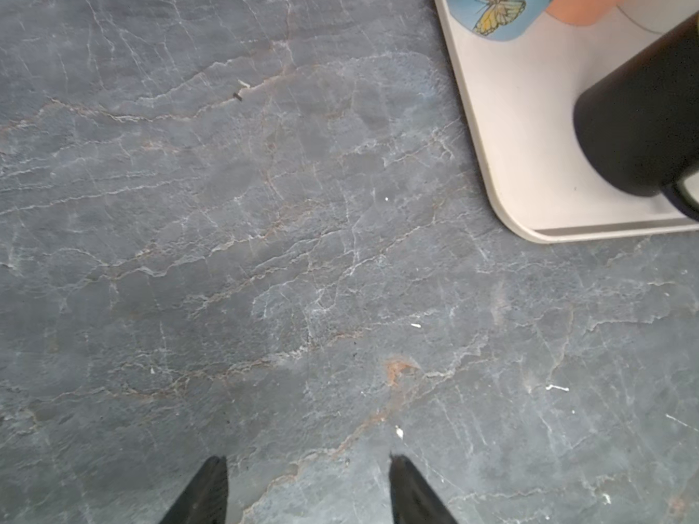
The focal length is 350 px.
Prompt: Relative to where the mug near column 656, row 117 is in the frame, is the orange cup near column 591, row 4 up or down?
Response: Up.

Prompt: Tell me if the gripper is on the right or left side of the orange cup near column 591, row 4 as shown in the photo.
Response: Left.

Prompt: So in this frame, is the gripper off to the right or the left of the mug near column 656, row 117?
Response: Left.

